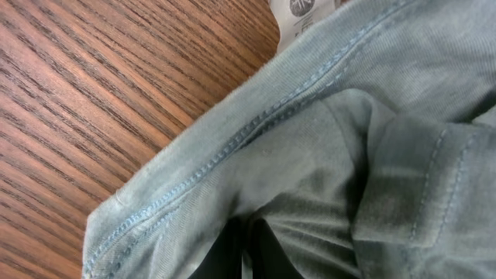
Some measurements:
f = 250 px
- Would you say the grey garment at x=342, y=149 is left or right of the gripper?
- Right for the grey garment at x=342, y=149.
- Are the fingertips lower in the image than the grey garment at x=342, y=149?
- Yes.
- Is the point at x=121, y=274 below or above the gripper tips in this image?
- In the image, the point at x=121, y=274 is below the gripper tips.
